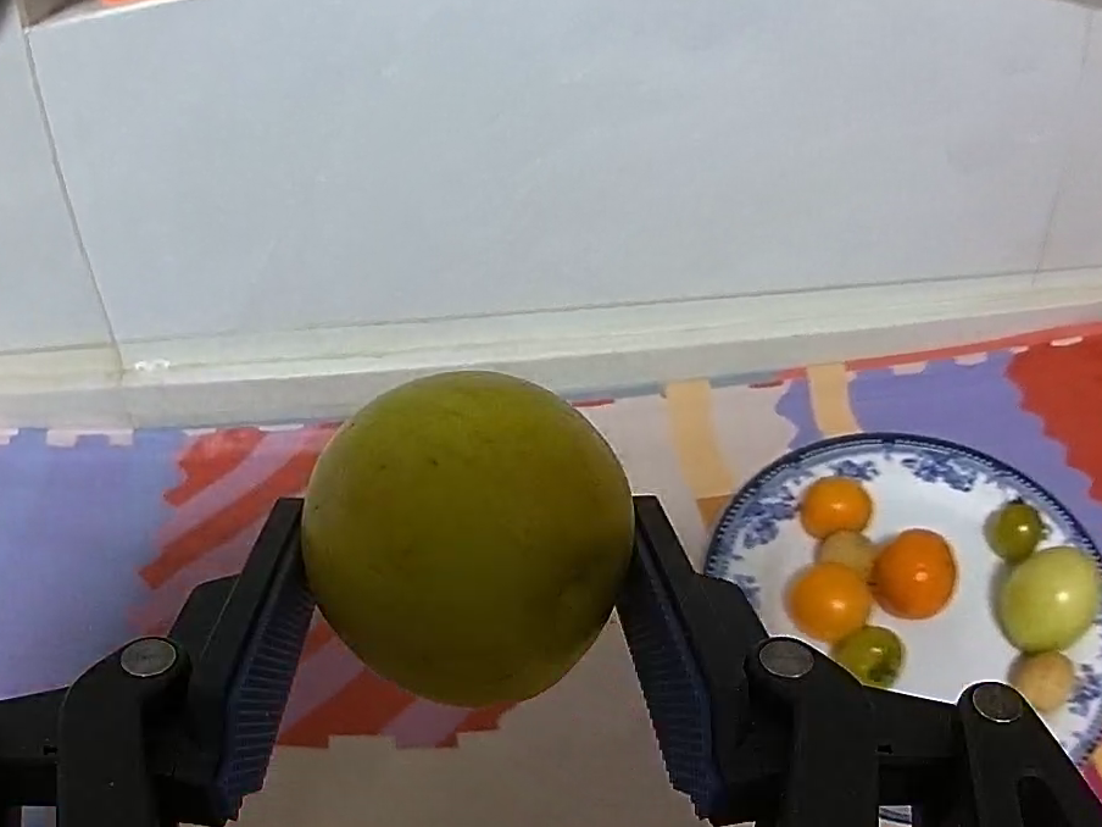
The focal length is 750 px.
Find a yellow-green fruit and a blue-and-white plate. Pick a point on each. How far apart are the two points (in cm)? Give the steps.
Yellow-green fruit: at (465, 509), depth ≈ 9.0 cm
Blue-and-white plate: at (945, 487), depth ≈ 32.7 cm
Offset in the image plane ≈ 25.8 cm
Depth offset = 32.7 − 9.0 = 23.7 cm
Straight-line distance = √(offset in the image plane² + depth offset²) = √(25.8² + 23.7²) = 35.0 cm
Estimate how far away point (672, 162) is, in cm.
35.6
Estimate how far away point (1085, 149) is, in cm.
35.0
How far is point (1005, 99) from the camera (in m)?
0.335
